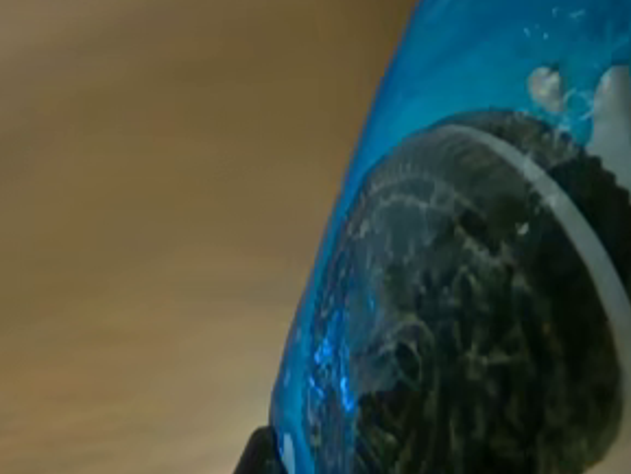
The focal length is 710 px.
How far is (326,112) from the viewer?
25.5cm

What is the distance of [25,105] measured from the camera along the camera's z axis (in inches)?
10.86

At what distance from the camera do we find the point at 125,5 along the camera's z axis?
263 millimetres

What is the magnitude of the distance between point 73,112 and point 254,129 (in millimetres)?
73

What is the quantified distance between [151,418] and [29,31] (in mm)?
159

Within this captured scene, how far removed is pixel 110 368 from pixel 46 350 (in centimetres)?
2.8

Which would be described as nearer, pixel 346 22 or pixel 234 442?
pixel 346 22

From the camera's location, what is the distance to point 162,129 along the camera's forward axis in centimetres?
26.7

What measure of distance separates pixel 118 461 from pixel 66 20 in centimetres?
17.6

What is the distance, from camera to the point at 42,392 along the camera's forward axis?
291 millimetres

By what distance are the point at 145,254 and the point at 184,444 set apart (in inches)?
3.04

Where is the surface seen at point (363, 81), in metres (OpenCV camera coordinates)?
(0.017, -0.055, 0.251)

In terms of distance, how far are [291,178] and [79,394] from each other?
12.6 centimetres

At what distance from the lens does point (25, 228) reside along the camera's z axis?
0.928 feet

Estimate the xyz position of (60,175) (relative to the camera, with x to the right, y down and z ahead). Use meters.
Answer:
(-0.100, -0.024, 0.277)

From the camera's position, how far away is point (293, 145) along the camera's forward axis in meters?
0.258

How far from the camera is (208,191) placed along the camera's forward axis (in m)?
0.267

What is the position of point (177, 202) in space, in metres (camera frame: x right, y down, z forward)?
(-0.052, -0.013, 0.270)

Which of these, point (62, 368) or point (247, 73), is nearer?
point (247, 73)

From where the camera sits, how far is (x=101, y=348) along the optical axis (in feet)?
0.931
